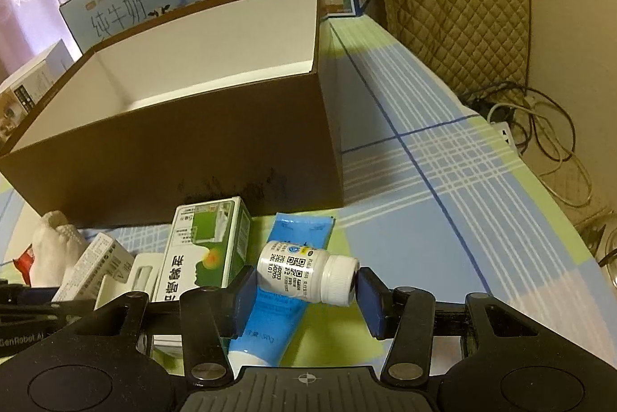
Q1. How much jaw opening does the white pill bottle require?
A1. The physical width of the white pill bottle comes out to 0.022 m.

Q2. How far does the green-and-white carton lie from the point of view of this shot?
A2. The camera sees the green-and-white carton at a depth of 0.217 m.

Q3. Which of the brown box at (x=213, y=101) and the white pill bottle is the camera farther from?
A3. For the brown box at (x=213, y=101) versus the white pill bottle, the deeper object is the brown box.

